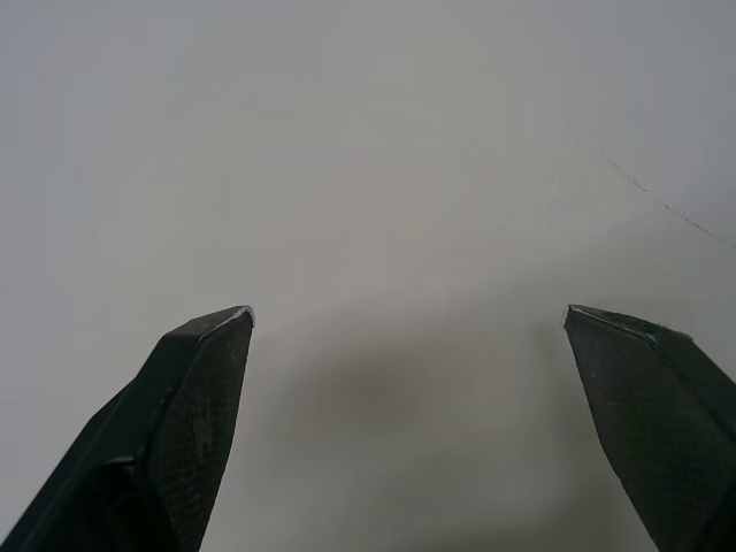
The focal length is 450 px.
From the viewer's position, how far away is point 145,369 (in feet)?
0.22

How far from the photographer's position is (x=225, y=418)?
0.08m

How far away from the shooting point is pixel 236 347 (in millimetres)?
90

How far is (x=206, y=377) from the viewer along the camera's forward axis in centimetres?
7.3

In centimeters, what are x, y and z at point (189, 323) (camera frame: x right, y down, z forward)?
(-3.2, 0.9, 8.2)

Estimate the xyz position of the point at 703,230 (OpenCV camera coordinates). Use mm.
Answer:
(88, -12, 117)

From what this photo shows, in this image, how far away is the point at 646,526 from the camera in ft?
0.23

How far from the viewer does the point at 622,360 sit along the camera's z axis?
7.9 centimetres

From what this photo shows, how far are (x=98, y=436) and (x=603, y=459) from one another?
85 millimetres

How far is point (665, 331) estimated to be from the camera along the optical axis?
74 millimetres

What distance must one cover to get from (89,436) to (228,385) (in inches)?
1.03

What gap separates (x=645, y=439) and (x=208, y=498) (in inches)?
2.78

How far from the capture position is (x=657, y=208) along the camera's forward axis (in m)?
0.12

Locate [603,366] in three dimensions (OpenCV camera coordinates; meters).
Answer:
(0.045, 0.017, 0.085)

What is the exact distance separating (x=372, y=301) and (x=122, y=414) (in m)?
0.07

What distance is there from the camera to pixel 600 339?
8.6 centimetres

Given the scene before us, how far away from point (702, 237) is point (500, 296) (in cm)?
5.6
